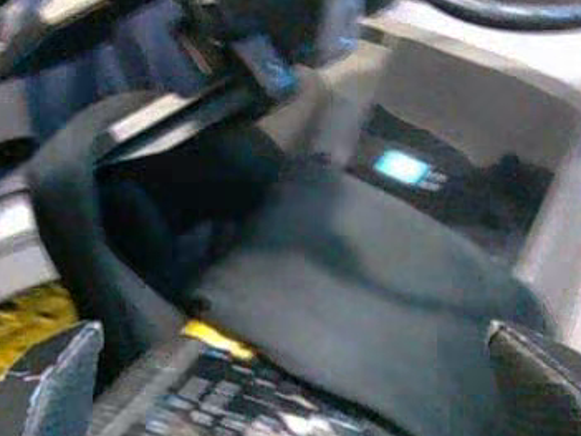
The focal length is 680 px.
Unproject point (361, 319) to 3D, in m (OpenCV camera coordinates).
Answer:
(0.022, 0.033, 0.219)

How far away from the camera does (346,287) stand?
8.90 inches

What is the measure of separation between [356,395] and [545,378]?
0.111 metres

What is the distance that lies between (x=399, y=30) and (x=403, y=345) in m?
0.210

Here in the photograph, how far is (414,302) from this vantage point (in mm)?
224

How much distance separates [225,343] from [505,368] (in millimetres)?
121

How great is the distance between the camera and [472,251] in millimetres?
238

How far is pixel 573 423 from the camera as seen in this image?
8.4cm

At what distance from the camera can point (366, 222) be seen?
238mm

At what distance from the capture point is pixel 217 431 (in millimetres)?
186

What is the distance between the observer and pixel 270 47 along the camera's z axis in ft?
0.797

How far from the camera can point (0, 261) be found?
49.4cm

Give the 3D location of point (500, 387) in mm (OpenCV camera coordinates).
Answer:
(32, 26, 108)

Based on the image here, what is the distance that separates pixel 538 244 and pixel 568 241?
0.071 ft

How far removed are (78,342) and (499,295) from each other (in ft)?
0.560

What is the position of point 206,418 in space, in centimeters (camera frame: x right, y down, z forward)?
(-2.4, 5.8, 18.9)

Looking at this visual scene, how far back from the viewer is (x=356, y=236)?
0.236 m

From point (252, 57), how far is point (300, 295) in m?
0.085
